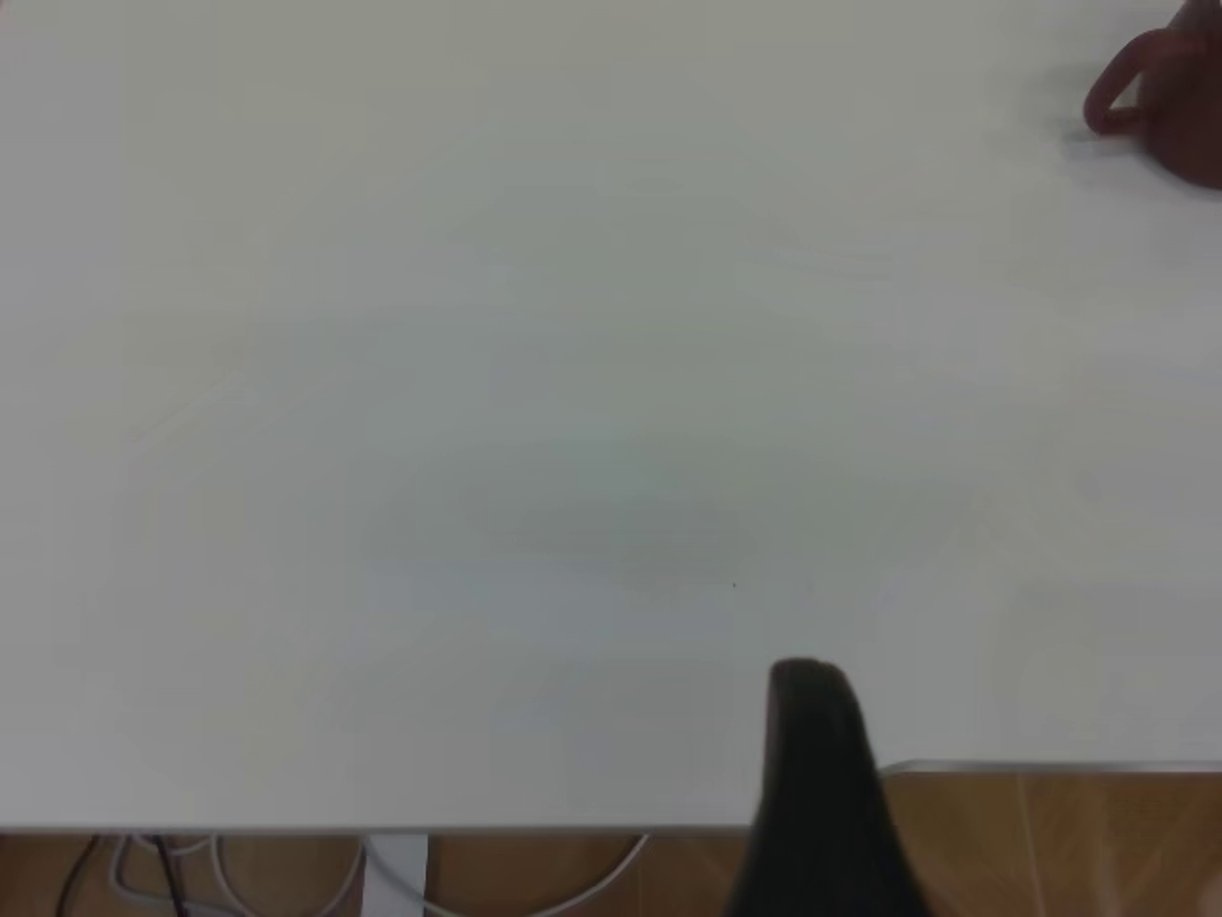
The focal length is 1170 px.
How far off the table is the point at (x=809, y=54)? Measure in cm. 0.0 centimetres
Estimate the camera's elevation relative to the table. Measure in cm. 46.2 centimetres
